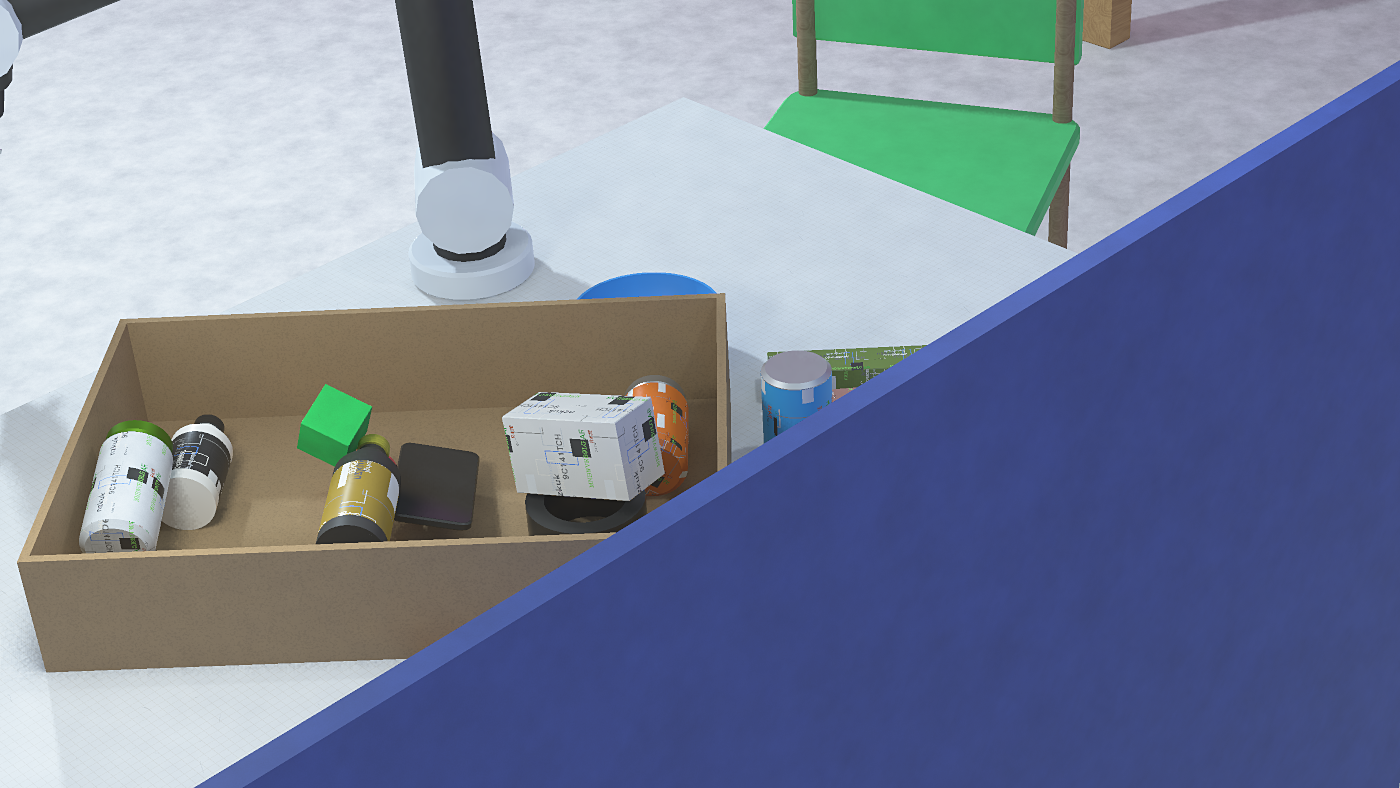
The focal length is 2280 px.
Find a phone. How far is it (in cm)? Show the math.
Pixel: (437, 486)
Endpoints: (401, 481), (475, 492)
Size in the image = √((475 − 401)² + (492 − 481)²) = 75 px
Actual size ≈ 6.9 cm
Distance from the camera = focal length × actual size ÷ size in the image = 2280 × 6.9 ÷ 75 = 209.8 cm
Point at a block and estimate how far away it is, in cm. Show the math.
Pixel: (333, 425)
Endpoints: (318, 458), (349, 396)
Size in the image = √((349 − 318)² + (458 − 396)²) = 69 px
Actual size ≈ 6.4 cm
Distance from the camera = focal length × actual size ÷ size in the image = 2280 × 6.4 ÷ 69 = 211.5 cm
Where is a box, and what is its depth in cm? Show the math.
Pixel: (584, 445)
Endpoints: (507, 442), (660, 450)
Size in the image = √((660 − 507)² + (450 − 442)²) = 153 px
Actual size ≈ 13.9 cm
Distance from the camera = focal length × actual size ÷ size in the image = 2280 × 13.9 ÷ 153 = 207.1 cm
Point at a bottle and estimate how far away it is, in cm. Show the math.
Pixel: (361, 495)
Endpoints: (330, 485), (397, 499)
Size in the image = √((397 − 330)² + (499 − 485)²) = 68 px
Actual size ≈ 5.9 cm
Distance from the camera = focal length × actual size ÷ size in the image = 2280 × 5.9 ÷ 68 = 197.8 cm
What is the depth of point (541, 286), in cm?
250.9
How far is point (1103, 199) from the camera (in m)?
4.00
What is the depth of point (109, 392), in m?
2.18
